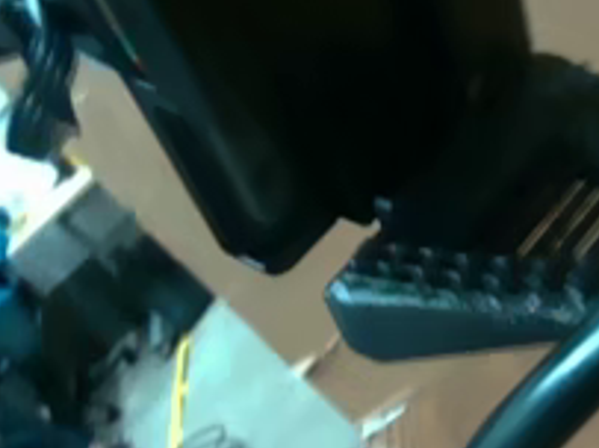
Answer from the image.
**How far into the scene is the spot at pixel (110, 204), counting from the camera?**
141.2 in.

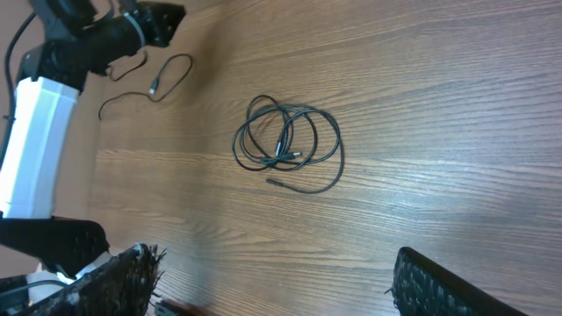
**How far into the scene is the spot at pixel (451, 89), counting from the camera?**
16.7 in.

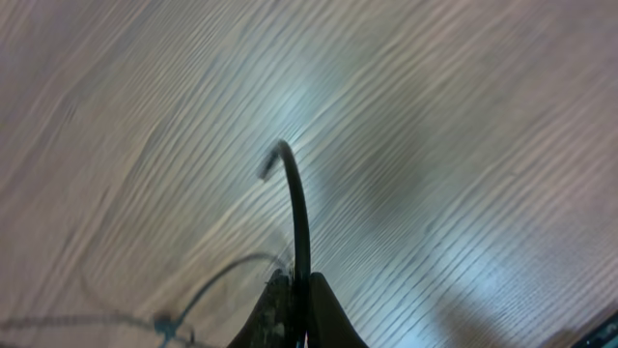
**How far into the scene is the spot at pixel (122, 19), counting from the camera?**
13.1 in.

